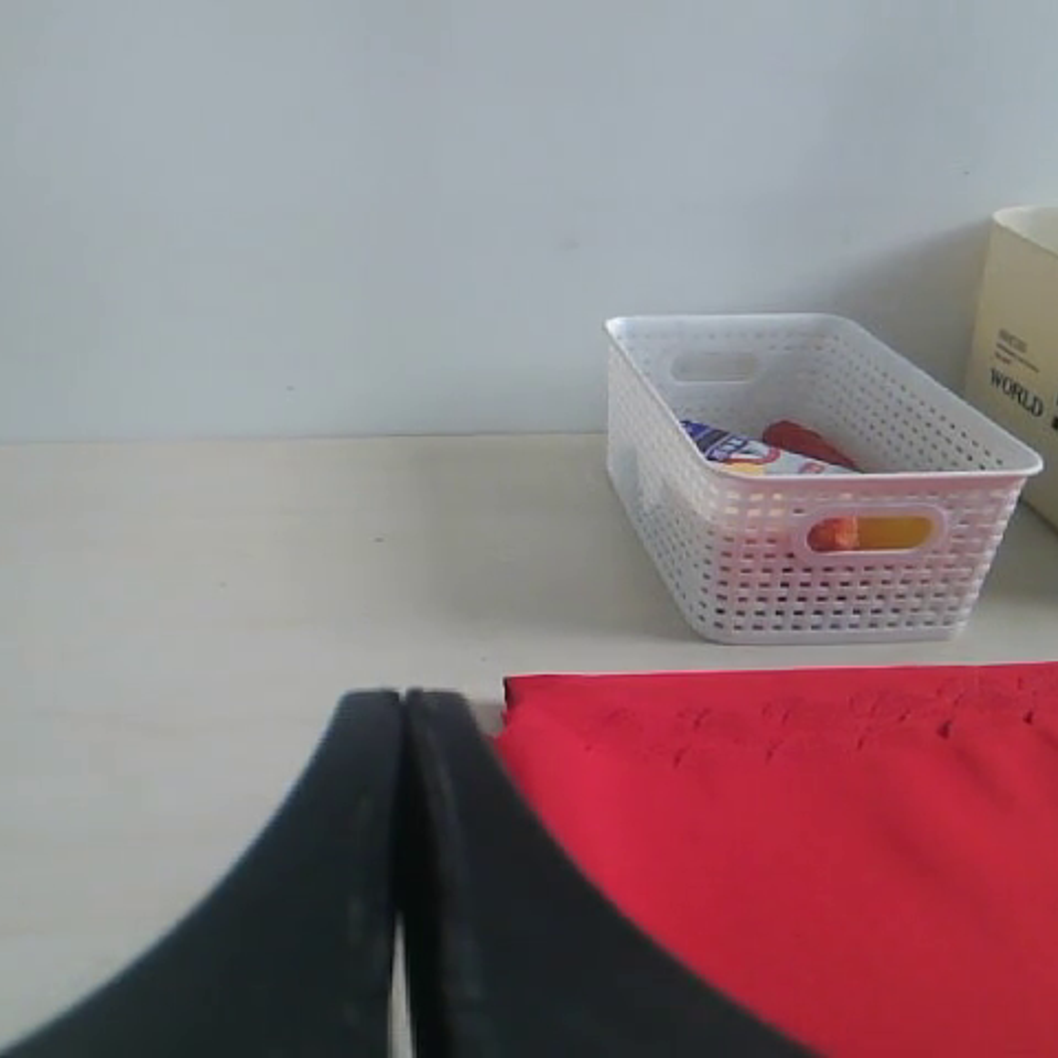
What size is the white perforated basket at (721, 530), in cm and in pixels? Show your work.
True span ≈ 20.3 cm
Opposite edges: (614, 482), (1030, 475)
Span in the image = √((1030 - 614)² + (482 - 475)²) = 416 px
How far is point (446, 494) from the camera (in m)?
0.613
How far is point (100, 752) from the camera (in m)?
0.421
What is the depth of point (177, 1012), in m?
0.061
